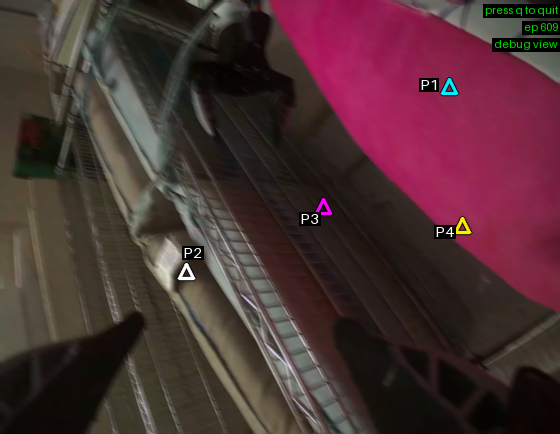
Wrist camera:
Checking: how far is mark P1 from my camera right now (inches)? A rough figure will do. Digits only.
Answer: 6
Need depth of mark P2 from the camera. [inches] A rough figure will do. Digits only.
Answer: 19
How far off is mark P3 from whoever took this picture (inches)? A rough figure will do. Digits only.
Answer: 27
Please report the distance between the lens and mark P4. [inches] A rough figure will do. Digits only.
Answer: 7
